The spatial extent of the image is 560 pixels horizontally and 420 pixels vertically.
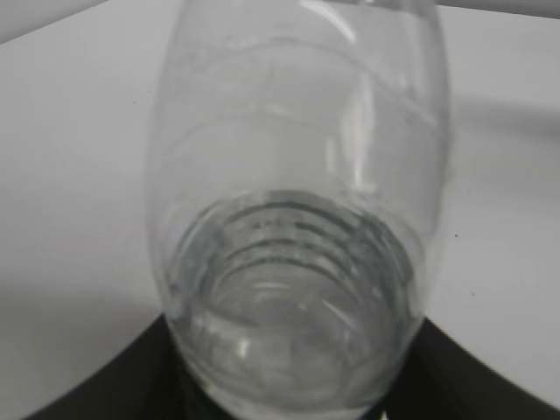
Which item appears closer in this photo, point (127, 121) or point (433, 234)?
point (433, 234)

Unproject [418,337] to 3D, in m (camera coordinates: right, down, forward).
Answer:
(0.029, 0.030, 0.092)

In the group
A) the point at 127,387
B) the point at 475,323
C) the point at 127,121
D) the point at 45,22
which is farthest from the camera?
the point at 45,22

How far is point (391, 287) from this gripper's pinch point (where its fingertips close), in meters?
0.103

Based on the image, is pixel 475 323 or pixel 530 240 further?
pixel 530 240

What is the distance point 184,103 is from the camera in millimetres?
354

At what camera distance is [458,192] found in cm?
26.1

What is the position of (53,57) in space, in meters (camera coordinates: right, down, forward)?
(-0.217, -0.133, 0.418)

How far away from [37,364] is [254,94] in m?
0.261

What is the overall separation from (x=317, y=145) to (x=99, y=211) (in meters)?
0.156

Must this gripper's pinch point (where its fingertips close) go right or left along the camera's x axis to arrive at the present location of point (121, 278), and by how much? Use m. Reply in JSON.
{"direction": "left", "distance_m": 0.079}

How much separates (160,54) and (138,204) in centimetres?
23.1

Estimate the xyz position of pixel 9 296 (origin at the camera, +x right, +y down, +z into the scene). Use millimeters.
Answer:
(-123, 46, 198)

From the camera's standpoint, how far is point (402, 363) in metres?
0.097

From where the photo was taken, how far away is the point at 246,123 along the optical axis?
337mm

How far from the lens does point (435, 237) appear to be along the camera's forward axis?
238mm

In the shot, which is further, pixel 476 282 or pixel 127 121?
pixel 127 121

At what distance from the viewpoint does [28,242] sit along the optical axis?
0.735ft

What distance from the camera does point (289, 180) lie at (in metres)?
0.287

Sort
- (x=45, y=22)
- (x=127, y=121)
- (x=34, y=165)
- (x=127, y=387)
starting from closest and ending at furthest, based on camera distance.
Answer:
(x=127, y=387) < (x=34, y=165) < (x=127, y=121) < (x=45, y=22)

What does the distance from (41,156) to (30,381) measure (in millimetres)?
165

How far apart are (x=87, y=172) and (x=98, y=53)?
207 millimetres

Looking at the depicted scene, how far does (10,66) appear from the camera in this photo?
1.308 feet

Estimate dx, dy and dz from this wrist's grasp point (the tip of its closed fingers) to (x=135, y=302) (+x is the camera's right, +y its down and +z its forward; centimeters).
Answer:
(-6.9, 1.4, 7.9)

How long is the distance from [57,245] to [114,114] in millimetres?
143

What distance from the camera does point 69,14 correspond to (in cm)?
53.4

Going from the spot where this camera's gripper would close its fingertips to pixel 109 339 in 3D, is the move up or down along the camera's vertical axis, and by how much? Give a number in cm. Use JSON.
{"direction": "down", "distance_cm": 2.6}
